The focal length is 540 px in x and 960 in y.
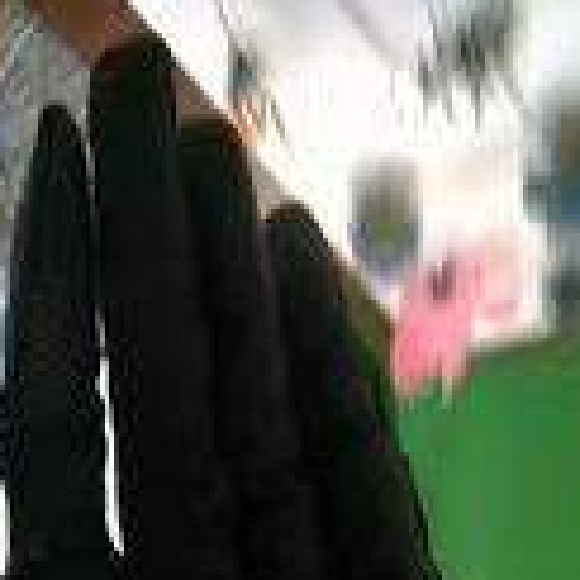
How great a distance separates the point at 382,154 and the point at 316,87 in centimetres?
4.4

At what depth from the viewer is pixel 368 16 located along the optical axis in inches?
7.52

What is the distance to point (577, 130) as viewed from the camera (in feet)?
0.790

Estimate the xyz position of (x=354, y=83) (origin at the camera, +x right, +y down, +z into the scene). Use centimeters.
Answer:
(2.4, -4.4, 21.3)

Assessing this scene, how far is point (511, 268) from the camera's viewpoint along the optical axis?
0.341 m

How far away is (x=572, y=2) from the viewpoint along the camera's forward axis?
188 mm

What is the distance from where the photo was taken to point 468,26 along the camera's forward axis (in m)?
0.194

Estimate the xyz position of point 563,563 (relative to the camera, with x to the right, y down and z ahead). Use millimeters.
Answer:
(636, 360, 1254)

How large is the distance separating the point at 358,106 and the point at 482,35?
47 millimetres

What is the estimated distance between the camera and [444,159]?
251 millimetres

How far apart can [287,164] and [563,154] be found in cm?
12.4

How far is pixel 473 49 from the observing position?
0.204 meters

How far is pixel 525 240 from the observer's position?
0.316 m

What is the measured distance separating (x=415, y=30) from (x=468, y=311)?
0.164m

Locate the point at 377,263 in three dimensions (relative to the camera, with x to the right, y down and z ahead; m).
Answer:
(0.043, -0.007, 0.267)

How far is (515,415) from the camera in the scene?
1358mm
